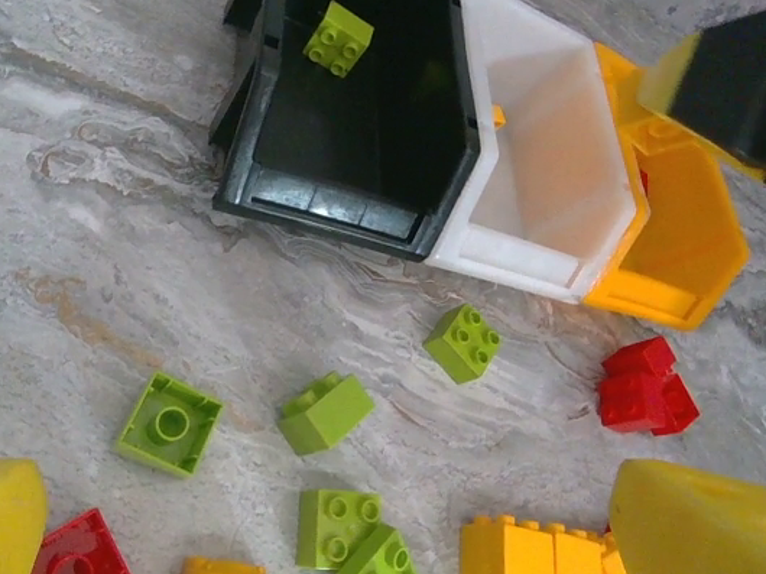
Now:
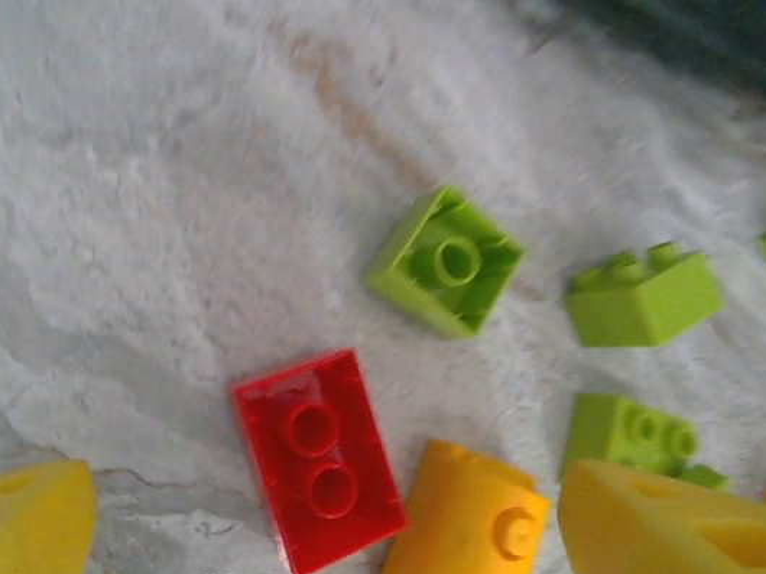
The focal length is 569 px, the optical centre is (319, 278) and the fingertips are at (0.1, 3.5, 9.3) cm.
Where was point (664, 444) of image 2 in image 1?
[357, 516]
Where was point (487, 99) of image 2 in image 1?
[196, 292]
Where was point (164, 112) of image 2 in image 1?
out of view
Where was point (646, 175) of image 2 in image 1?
[329, 318]
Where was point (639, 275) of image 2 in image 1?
[310, 401]
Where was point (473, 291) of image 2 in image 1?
[193, 440]
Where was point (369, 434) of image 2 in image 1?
[119, 569]
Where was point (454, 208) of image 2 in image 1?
[165, 386]
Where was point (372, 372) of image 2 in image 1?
[130, 517]
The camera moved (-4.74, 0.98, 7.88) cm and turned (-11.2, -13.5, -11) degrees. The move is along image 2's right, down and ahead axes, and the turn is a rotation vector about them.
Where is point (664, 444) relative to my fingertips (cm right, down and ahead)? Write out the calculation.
Same point in image 1: (357, 516)
Lens distortion: small
Without the rotation = (357, 516) rotated by (11.2, 13.5, 11) degrees = (454, 415)
Disparity in x = 454 - 664 = -210 px
Pixels from centre = 454 - 319 = 135 px
Depth = (focal length × move right - pixels from centre × move ahead) / disparity = (569 × (-4.74) - 135 × 7.88) / (-210) = (-2697.06 - 1063.8) / (-210) = -3760.86 / (-210) = 17.9 cm
Right of the camera ≈ 11.0 cm
Down from the camera ≈ 5.3 cm
From the fingertips = (right, down, depth) - fingertips = (11.0, 5.3, 17.9) - (0.1, 3.5, 9.3) = (10.9, 1.8, 8.6) cm
Between the fingers? no
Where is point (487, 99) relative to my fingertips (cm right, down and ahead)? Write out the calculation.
Same point in image 1: (196, 292)
Lens distortion: small
Without the rotation = (196, 292) rotated by (11.2, 13.5, 11) degrees = (341, 170)
Disparity in x = 341 - 487 = -146 px
Pixels from centre = 341 - 319 = 22 px
Depth = (focal length × move right - pixels from centre × move ahead) / disparity = (569 × (-4.74) - 22 × 7.88) / (-146) = (-2697.06 - 173.36) / (-146) = -2870.42 / (-146) = 19.7 cm
Right of the camera = (x - centre x) × depth / focal length = (487 - 319) × 19.7 / 569 = 5.8 cm
Down from the camera = (y - centre y) × depth / focal length = (99 - 278) × 19.7 / 569 = -6.2 cm
From the fingertips = (right, down, depth) - fingertips = (5.8, -6.2, 19.7) - (0.1, 3.5, 9.3) = (5.7, -9.7, 10.4) cm
Between the fingers? no
